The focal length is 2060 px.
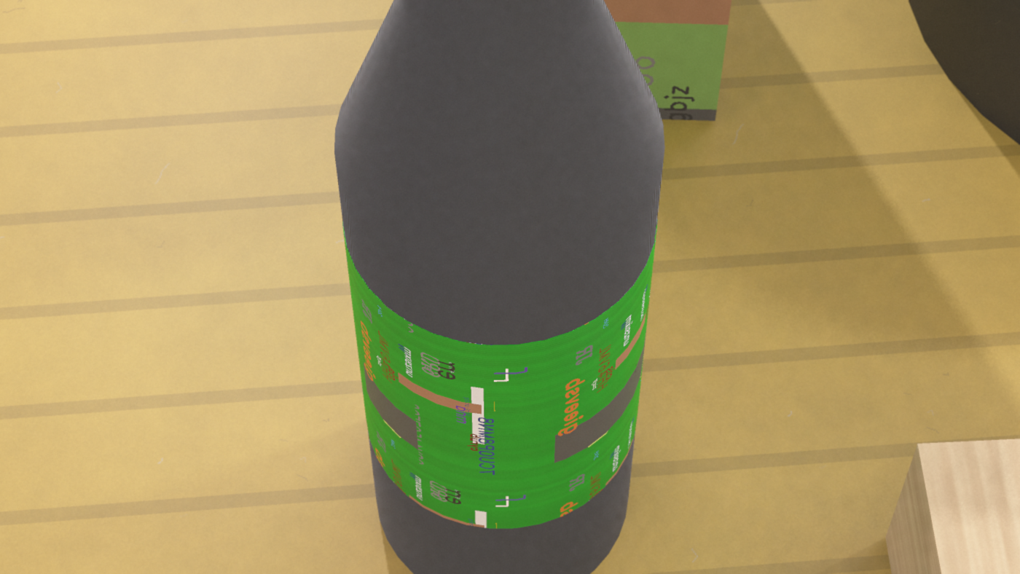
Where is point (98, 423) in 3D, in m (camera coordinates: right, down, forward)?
(-0.100, 0.033, 0.499)

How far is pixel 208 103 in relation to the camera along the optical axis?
0.552 meters

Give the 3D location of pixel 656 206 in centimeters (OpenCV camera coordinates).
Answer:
(2.7, -1.5, 37.7)

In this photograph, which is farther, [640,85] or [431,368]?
[431,368]

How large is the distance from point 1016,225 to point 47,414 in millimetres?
250

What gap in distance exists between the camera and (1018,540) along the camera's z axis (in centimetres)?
43.1

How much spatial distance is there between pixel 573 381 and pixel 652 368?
116 millimetres

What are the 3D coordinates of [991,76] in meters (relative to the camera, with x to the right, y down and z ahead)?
(0.126, -0.055, 0.536)

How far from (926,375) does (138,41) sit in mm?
230

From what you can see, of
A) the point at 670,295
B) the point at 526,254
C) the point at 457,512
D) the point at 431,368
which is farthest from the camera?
the point at 670,295

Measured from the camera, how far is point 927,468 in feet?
1.446

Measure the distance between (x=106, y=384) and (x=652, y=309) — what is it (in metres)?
0.137

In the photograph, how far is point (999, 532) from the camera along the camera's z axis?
432mm

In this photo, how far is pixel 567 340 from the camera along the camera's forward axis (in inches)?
14.95

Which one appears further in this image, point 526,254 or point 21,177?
point 21,177

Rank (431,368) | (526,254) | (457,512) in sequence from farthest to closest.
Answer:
(457,512), (431,368), (526,254)

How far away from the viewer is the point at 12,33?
56.6 centimetres

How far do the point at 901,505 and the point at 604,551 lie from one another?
68mm

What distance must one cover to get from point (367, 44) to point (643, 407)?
0.135m

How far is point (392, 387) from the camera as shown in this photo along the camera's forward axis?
0.407 metres

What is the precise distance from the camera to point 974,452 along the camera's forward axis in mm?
443

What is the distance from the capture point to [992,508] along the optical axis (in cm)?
43.5
